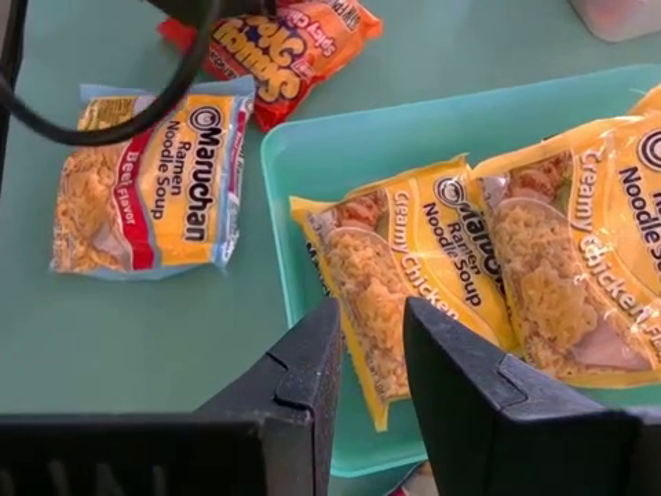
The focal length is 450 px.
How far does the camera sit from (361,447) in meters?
0.260

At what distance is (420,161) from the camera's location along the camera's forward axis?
310mm

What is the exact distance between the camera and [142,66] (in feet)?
1.175

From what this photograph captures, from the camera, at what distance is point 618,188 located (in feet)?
0.724

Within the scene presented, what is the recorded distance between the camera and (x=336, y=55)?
1.096 ft

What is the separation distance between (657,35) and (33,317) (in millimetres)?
518

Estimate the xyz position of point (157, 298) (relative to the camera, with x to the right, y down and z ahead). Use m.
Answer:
(-0.114, 0.033, 0.296)

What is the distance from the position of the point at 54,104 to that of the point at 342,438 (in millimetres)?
322

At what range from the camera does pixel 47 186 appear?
0.323 metres

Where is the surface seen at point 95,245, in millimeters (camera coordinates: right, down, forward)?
(-148, -1, 285)

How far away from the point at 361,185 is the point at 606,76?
0.539ft

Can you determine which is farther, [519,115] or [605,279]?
[519,115]

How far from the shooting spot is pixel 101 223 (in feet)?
0.933

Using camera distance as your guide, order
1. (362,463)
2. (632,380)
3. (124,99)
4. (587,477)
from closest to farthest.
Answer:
(587,477), (632,380), (362,463), (124,99)

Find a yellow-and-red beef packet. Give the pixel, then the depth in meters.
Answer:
(149, 179), 0.287 meters

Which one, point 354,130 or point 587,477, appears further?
point 354,130

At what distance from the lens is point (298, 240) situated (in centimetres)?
29.8

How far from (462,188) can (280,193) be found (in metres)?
0.118
